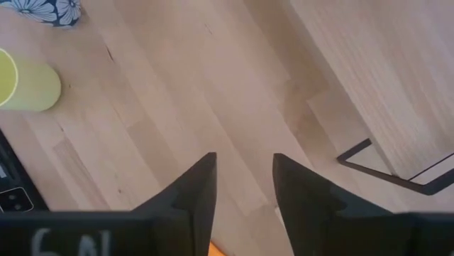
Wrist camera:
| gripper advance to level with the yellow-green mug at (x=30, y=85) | 8.9 inches. |
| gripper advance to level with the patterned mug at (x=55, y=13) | 11.2 inches. |
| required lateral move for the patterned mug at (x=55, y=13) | Left. |
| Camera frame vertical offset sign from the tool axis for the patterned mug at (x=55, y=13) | Up. |
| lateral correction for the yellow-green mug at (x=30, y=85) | Left. |
